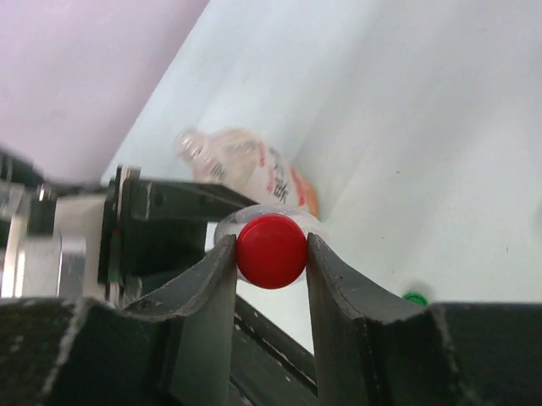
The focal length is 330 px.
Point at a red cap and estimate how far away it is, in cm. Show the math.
Location: (270, 251)
Opposite edges: (271, 213), (271, 288)
Size in pixels = 288 - 213 = 75 px
True size ~ 3.1 cm
Distance = focal length * true size / size in pixels = 330 * 3.1 / 75 = 13.6 cm
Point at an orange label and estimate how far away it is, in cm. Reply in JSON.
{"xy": [246, 165], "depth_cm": 30.4}
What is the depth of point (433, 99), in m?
0.423
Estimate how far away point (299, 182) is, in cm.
39.0
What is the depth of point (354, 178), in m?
0.441
